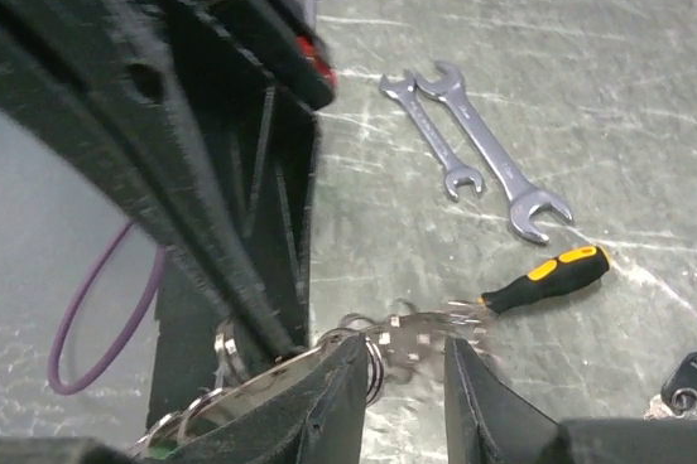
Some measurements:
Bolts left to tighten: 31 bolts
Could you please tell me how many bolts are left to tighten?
31 bolts
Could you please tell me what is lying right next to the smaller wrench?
A larger wrench
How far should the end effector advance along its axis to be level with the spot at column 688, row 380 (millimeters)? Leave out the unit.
110
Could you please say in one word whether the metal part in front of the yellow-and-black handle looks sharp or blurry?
Blurry
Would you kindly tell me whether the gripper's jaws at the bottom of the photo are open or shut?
Open
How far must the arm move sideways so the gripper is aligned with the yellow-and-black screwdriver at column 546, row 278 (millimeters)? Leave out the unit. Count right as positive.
91
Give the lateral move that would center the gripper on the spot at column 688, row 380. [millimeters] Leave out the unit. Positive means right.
186
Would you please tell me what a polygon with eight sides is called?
A polygon with eight sides is called an octagon.
